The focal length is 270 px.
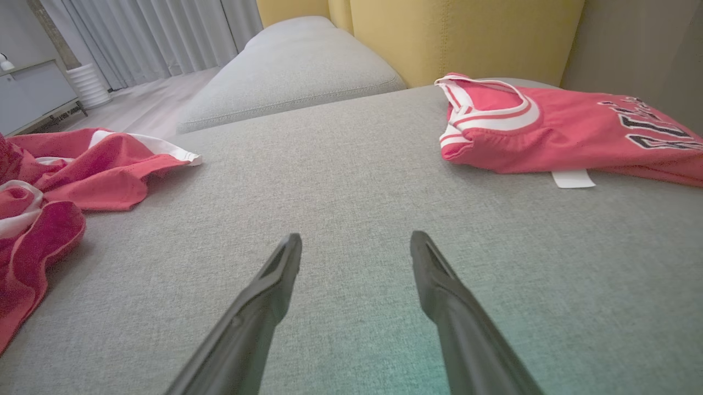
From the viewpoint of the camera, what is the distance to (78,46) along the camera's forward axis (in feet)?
8.91

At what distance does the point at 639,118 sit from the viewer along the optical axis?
0.683 feet

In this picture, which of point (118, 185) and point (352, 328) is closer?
point (352, 328)

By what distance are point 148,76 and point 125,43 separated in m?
0.39

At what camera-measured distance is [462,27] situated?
1.623 feet

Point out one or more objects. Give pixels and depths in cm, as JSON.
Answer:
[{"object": "grey cushion", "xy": [296, 61], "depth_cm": 73.9}, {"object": "shorts", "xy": [83, 170], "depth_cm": 25.1}, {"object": "seat", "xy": [542, 241], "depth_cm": 16.7}]

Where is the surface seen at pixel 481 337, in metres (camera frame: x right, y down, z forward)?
(0.031, 0.029, 0.065)

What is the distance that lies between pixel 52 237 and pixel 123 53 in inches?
169.73

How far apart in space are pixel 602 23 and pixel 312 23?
1.73 meters

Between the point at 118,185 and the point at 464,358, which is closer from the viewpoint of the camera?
the point at 464,358

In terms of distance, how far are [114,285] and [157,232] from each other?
0.05 meters

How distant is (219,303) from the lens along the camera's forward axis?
0.16m

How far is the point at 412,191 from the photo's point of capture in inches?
8.24

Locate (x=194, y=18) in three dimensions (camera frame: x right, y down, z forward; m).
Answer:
(-1.813, -2.321, 3.023)

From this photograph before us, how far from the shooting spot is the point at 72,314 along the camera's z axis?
16.7 centimetres

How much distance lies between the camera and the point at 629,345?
12.2 centimetres

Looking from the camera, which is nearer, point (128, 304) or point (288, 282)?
point (288, 282)

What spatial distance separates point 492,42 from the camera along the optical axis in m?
0.51
